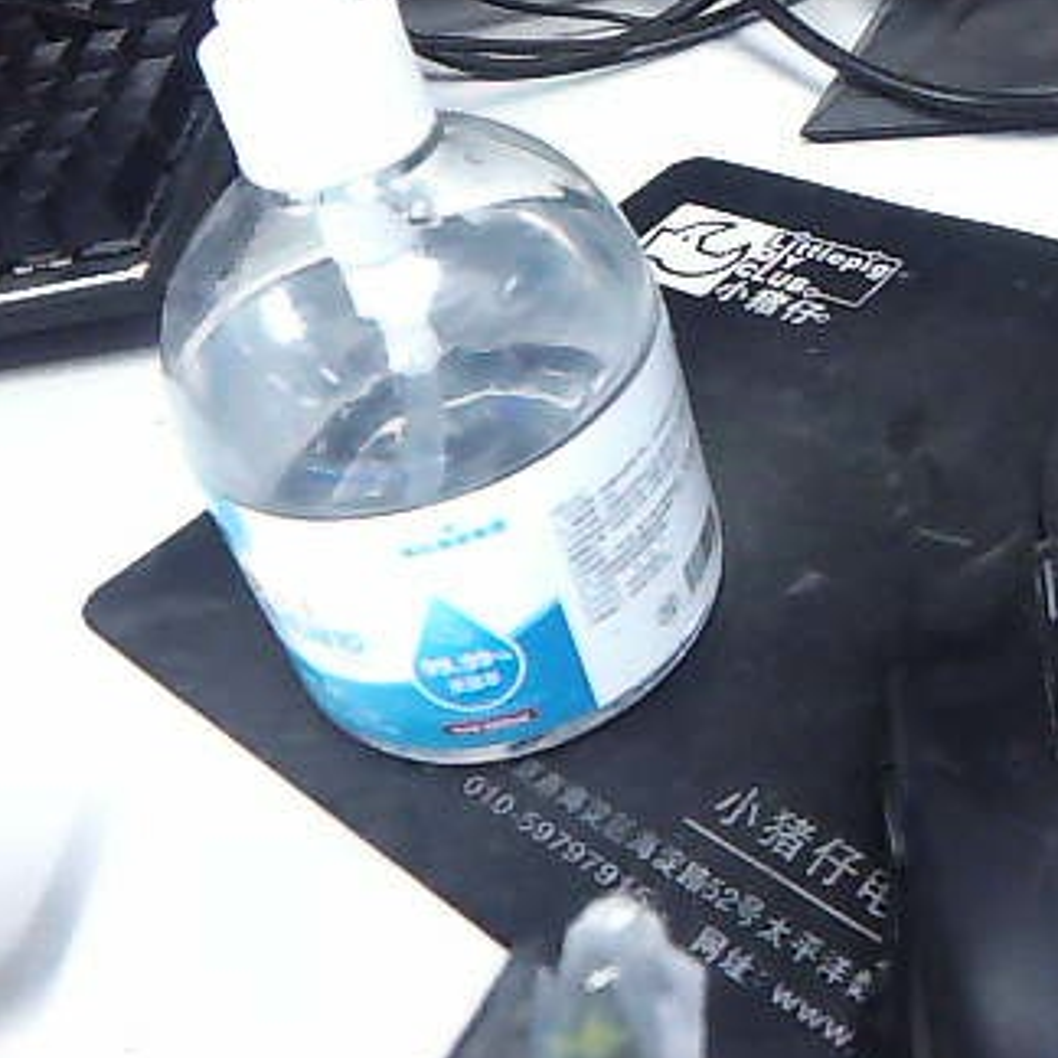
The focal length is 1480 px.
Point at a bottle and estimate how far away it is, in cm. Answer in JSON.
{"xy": [422, 370], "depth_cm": 22.6}
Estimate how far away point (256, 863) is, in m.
0.261
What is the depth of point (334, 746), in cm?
27.7
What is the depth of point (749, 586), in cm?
28.9
